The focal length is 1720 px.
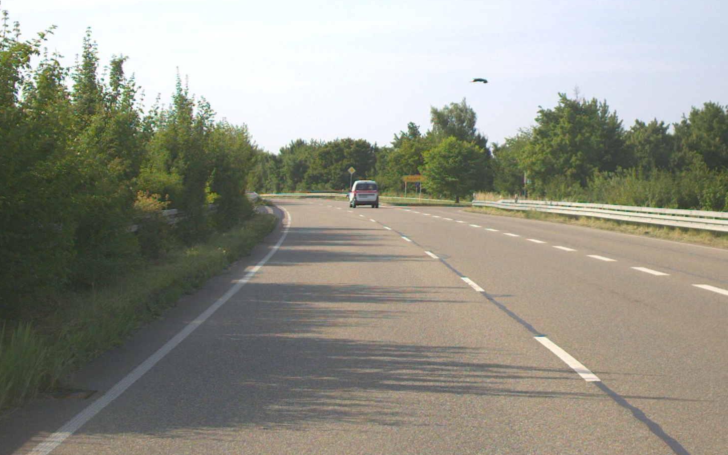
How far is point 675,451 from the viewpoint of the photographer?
10.3 m

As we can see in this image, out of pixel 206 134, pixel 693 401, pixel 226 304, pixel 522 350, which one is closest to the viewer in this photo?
pixel 693 401

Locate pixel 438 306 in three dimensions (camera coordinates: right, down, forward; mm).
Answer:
(973, 1025, 22457)

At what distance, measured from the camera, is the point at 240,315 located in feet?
67.4

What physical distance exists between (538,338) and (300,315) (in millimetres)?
3857

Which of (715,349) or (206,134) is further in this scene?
(206,134)

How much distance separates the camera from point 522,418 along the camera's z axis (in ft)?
38.1

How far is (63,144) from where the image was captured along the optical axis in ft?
51.8

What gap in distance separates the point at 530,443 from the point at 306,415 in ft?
6.15

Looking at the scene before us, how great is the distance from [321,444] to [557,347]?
6840 millimetres

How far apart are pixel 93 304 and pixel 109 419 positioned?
723cm

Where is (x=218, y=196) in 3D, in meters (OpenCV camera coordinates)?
(-3.45, -0.72, 40.89)

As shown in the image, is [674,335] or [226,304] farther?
[226,304]

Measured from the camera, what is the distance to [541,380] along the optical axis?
14.1 metres

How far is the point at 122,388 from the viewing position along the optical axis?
43.2ft

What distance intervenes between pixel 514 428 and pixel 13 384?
10.9 feet

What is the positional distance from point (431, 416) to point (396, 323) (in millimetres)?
7960

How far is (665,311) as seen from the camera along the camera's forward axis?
22.3 meters

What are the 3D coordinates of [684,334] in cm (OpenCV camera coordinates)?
(347, 116, 1853)

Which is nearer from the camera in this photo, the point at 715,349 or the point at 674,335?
the point at 715,349

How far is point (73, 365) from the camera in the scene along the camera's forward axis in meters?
13.0

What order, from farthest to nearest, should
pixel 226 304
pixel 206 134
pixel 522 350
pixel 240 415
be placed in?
pixel 206 134 > pixel 226 304 > pixel 522 350 > pixel 240 415

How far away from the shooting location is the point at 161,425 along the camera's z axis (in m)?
11.2
